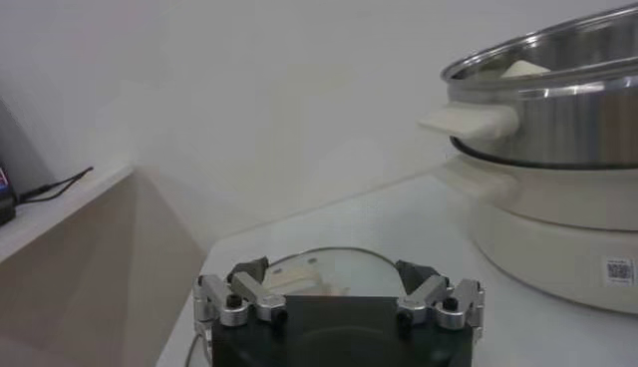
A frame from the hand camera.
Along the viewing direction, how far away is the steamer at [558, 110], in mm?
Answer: 236 millimeters.
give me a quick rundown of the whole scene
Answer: A gripper with metal linkages is at the bottom, in front of a clear round lid lying on a white surface. A cream and steel pot or steamer stands on the right. On the left there's a white ledge with a dark device and a black cable, and the wall behind is plain and pale.
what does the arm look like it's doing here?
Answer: It looks like it's reaching toward the clear round lid on the white counter, maybe to pick it up.
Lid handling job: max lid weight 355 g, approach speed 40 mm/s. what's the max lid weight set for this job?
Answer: The max lid weight is 355 g.
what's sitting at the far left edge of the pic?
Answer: A dark device with a black cable, on a white ledge.
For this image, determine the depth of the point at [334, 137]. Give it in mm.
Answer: 621 millimeters.
